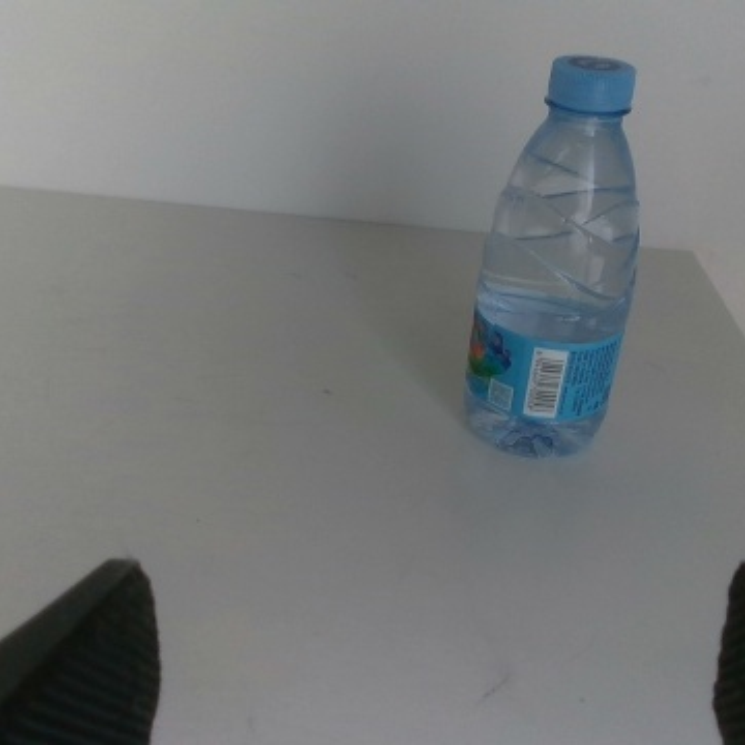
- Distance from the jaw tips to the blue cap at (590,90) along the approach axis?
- 0.261 meters
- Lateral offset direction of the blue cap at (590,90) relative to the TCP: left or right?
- right
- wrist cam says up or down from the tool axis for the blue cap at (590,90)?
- up
